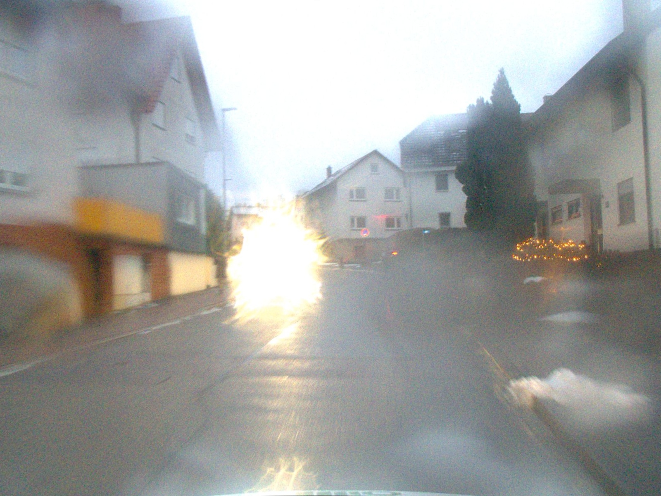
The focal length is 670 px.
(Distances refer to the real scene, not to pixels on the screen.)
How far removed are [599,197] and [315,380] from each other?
1807 centimetres

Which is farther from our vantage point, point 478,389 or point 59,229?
point 59,229

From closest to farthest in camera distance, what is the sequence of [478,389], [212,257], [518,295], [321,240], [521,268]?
[478,389] < [518,295] < [521,268] < [212,257] < [321,240]

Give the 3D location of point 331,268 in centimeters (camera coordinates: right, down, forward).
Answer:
(10, 161, 5437)

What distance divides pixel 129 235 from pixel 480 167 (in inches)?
540

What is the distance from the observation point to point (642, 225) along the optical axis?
63.8 feet

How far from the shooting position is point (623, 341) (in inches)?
376

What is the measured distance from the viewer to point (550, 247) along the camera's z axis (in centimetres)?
1998

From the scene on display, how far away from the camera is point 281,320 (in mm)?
14983

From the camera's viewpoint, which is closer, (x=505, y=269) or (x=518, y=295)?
(x=518, y=295)

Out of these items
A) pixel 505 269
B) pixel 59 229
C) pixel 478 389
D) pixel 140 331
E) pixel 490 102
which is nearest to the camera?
pixel 478 389

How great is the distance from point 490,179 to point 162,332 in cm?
1706

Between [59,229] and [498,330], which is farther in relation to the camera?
[59,229]

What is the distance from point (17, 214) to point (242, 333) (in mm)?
8010

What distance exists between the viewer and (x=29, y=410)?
21.7 feet

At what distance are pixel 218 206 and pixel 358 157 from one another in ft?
112

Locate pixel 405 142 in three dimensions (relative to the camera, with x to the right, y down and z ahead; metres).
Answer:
(5.51, -7.46, 49.54)

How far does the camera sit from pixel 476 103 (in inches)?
1048

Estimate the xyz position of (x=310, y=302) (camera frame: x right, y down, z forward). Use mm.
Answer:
(-592, 1495, 19126)

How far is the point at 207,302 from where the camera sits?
66.1 feet

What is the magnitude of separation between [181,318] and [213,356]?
619 cm

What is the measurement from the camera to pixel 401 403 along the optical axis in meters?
6.66

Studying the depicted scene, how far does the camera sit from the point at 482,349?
399 inches
